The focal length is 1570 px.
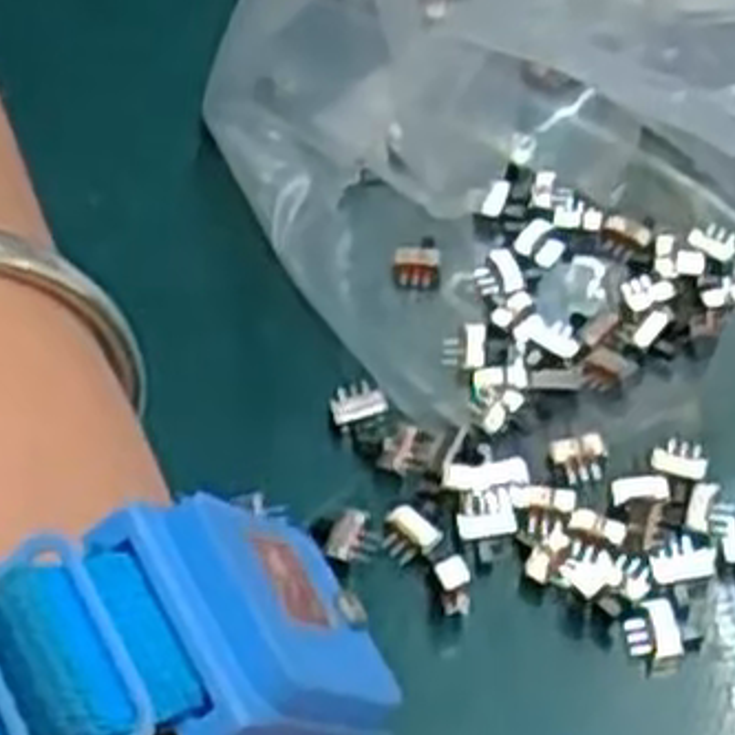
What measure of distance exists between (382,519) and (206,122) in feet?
0.296

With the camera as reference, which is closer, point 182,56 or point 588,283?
point 588,283

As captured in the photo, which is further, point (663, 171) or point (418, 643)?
point (663, 171)

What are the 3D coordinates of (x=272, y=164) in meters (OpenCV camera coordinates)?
(-0.018, -0.038, 0.293)

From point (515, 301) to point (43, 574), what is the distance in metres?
0.136

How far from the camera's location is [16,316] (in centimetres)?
18.8

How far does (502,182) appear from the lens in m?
0.289

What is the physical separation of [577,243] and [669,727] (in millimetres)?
90

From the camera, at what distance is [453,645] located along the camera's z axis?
0.243 m

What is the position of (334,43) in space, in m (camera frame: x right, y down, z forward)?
(-0.007, -0.064, 0.307)

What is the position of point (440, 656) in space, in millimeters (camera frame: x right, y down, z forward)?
(11, 44, 242)

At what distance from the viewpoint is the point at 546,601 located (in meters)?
0.246

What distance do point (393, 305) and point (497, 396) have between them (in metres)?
0.028

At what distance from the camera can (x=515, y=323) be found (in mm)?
272

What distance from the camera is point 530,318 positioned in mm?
272

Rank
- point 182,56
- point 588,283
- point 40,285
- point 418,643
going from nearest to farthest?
1. point 40,285
2. point 418,643
3. point 588,283
4. point 182,56

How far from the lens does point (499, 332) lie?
10.63 inches

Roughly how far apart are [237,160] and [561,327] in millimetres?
71

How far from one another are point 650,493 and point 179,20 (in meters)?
0.147

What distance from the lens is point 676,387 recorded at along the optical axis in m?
0.263

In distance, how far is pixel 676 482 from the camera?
0.251 metres

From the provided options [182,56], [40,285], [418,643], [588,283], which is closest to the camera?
[40,285]

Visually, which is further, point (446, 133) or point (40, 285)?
point (446, 133)
